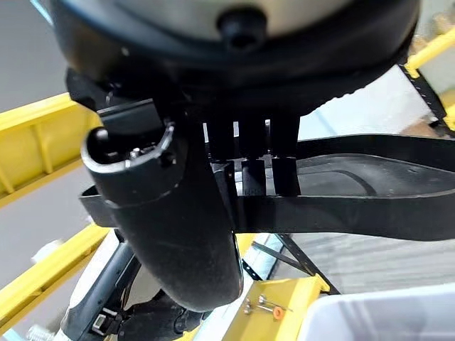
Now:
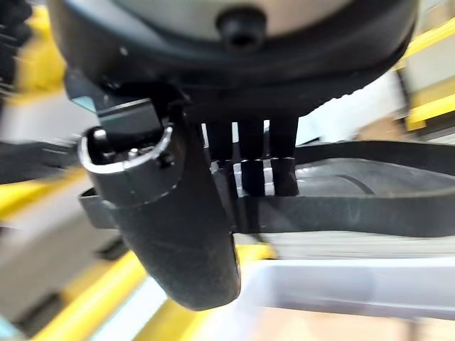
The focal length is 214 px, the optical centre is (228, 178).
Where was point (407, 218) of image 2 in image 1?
moved
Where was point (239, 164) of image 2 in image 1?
moved
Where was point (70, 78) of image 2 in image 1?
on the gripper
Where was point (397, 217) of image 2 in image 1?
moved
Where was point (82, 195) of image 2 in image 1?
on the gripper
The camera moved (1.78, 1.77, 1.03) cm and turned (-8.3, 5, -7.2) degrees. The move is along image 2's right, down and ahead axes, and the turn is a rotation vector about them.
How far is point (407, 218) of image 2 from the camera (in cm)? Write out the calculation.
Same point in image 1: it moved, so can't triangulate
Estimated depth ≈ 8.9 cm
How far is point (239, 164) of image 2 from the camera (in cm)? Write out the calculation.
Same point in image 1: it moved, so can't triangulate
Estimated depth ≈ 11.9 cm
